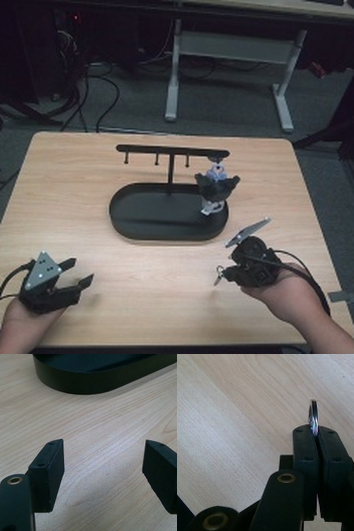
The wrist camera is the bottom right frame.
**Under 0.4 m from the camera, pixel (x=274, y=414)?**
yes

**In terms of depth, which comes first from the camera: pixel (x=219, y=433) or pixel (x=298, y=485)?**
pixel (x=298, y=485)

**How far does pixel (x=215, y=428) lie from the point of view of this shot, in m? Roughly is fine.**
0.20

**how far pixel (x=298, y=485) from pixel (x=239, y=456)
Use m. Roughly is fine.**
0.13

